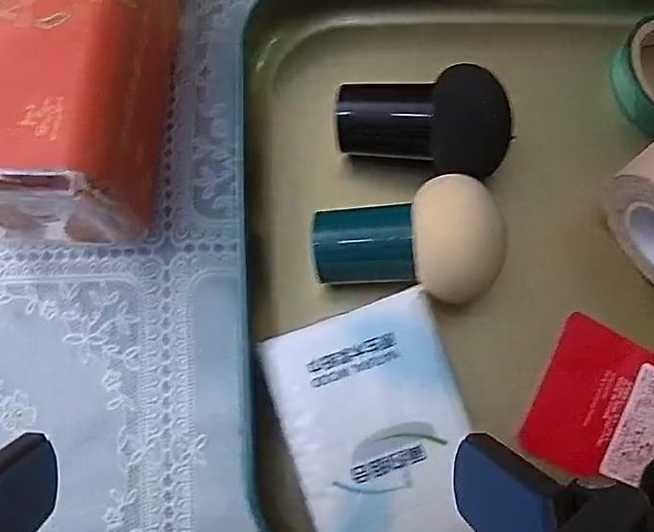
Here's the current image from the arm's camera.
Camera distance of the counter at (70, 349)? Spell it out.

twenty-three centimetres

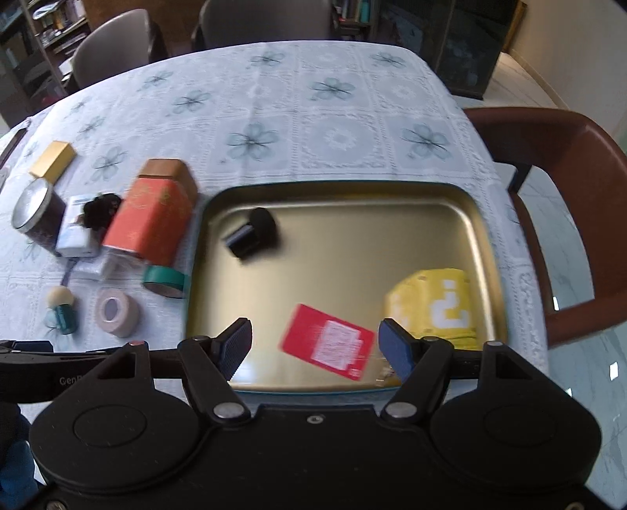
Camera distance of the gold tray at (352, 188)? Spell it out.

thirty-one centimetres

